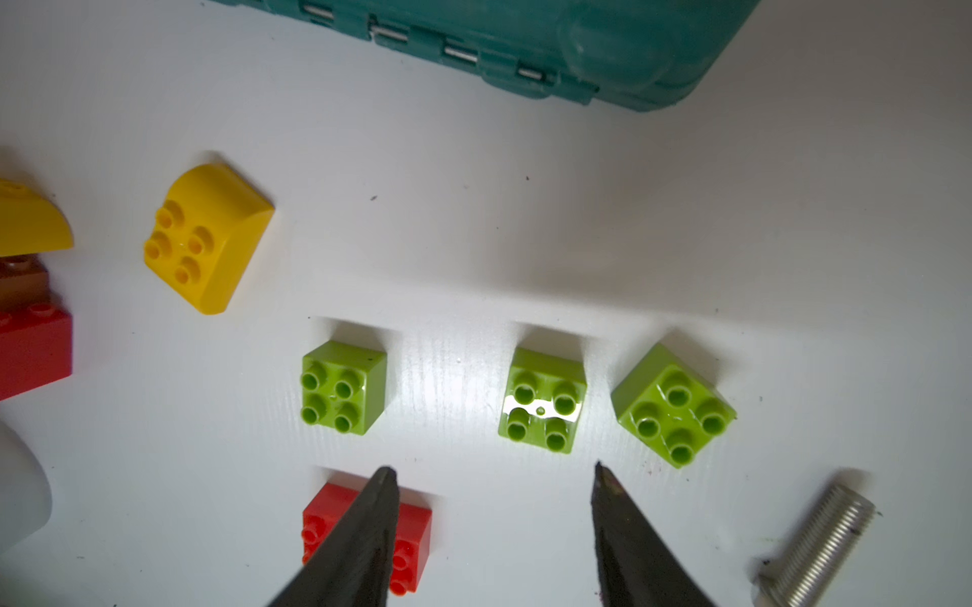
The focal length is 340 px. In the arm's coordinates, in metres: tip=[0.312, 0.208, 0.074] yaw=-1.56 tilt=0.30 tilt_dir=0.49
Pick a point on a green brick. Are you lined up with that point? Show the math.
Green brick: at (543, 404)
Spot straight below the gripper: (512, 405)
Gap right in the picture ≈ 0.013 m
Gap up in the picture ≈ 0.001 m
Picture right, in the arm's axes = (cos(yaw), sin(yaw)) = (cos(-1.56), sin(-1.56)) = (0.011, -1.000)
Picture up, in the arm's axes = (-sin(yaw), cos(yaw)) = (1.000, 0.011)
Move = gap right × picture right + gap up × picture up = 0.013 × (0.011, -1.000) + 0.001 × (1.000, 0.011) = (0.001, -0.013) m
New position = tip + move = (0.312, 0.208) + (0.001, -0.013) = (0.313, 0.195) m
Distance to move = √(0.001² + (-0.013)²) = 0.013 m
Lined up (within 0.02 m)? 0.013 < 0.02, so yes
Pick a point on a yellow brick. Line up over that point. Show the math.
Yellow brick: at (210, 237)
Spot straight below the gripper: (512, 405)
Gap right in the picture ≈ -0.131 m
Gap up in the picture ≈ 0.062 m
Picture right, in the arm's axes = (cos(yaw), sin(yaw)) = (cos(-1.56), sin(-1.56)) = (0.011, -1.000)
Picture up, in the arm's axes = (-sin(yaw), cos(yaw)) = (1.000, 0.011)
Move = gap right × picture right + gap up × picture up = -0.131 × (0.011, -1.000) + 0.062 × (1.000, 0.011) = (0.061, 0.132) m
New position = tip + move = (0.312, 0.208) + (0.061, 0.132) = (0.373, 0.340) m
Distance to move = √(0.061² + 0.132²) = 0.145 m
Lined up to begin with (within 0.02 m)? 0.145 ≥ 0.02, so no
